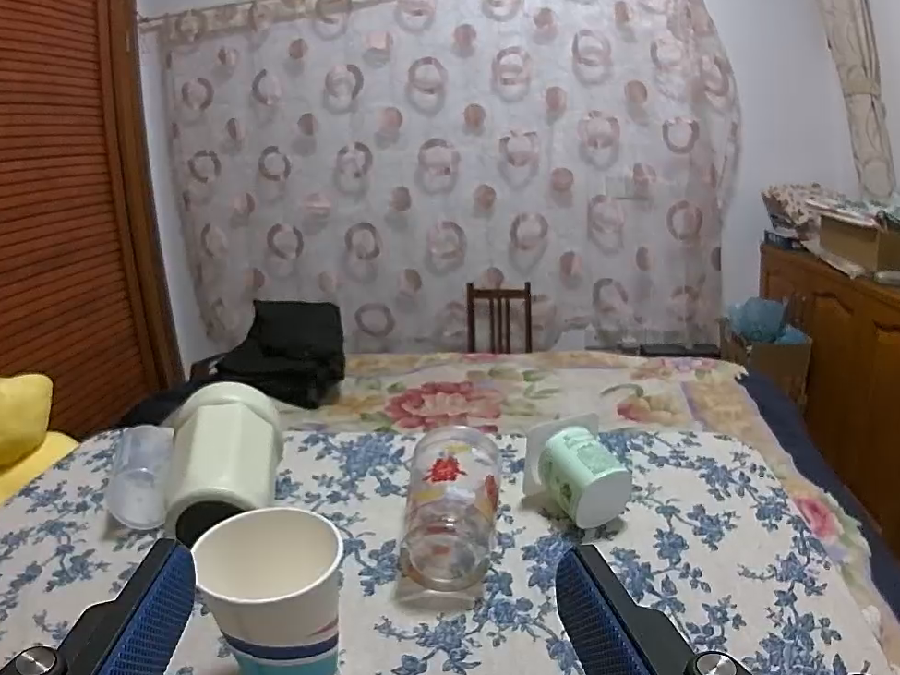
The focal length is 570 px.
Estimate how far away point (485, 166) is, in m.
1.959
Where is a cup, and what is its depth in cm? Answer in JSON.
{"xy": [270, 565], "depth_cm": 26.2}
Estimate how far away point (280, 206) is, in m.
2.157
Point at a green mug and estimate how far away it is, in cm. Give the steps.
Location: (587, 482)
Edge pixels: (557, 503), (609, 451)
Size in the image = √((609 − 557)² + (503 − 451)²) = 74 px
True size ≈ 4.8 cm
Distance from the camera = focal length × true size / size in the image = 570 × 4.8 / 74 = 37.0 cm
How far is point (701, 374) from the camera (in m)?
1.237
